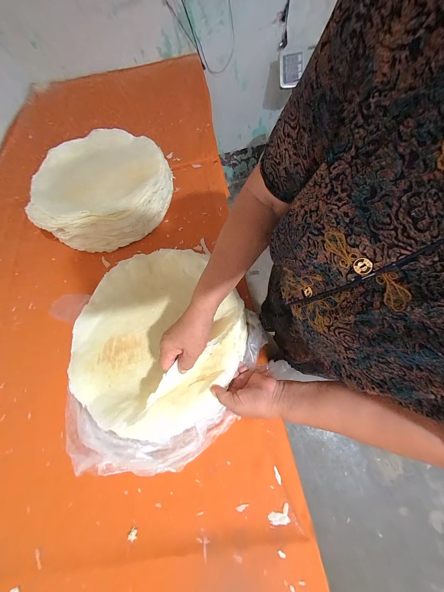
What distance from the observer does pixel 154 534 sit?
11.93 inches

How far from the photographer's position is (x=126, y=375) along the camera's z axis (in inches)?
14.01

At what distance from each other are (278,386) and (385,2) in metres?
0.360

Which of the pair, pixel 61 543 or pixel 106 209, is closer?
pixel 61 543

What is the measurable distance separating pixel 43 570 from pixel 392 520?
1167 mm

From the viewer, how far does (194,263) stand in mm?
427

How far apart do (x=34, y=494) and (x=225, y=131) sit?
1.428 m

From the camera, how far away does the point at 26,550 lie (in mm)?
299

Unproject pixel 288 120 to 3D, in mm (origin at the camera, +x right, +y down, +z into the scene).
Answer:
(66, -175, 199)

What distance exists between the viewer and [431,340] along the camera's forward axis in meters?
0.146

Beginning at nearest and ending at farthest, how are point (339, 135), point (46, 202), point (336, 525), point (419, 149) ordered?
point (419, 149), point (339, 135), point (46, 202), point (336, 525)

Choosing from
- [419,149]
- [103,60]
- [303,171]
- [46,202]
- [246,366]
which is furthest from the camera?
[103,60]

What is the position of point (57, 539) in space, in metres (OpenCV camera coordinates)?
(-0.251, 0.371, 0.304)

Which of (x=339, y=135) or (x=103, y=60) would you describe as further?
(x=103, y=60)

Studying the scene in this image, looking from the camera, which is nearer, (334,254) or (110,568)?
(334,254)

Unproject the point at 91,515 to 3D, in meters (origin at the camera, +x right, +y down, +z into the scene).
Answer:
(-0.207, 0.348, 0.316)

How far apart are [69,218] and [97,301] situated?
0.615 ft

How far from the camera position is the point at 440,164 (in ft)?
0.387

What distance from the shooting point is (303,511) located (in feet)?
0.969

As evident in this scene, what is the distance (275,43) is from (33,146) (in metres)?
0.959

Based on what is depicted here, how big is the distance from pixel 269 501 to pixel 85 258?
2.064ft

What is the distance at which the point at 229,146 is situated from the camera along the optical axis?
1129 mm

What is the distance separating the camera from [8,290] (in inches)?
18.85
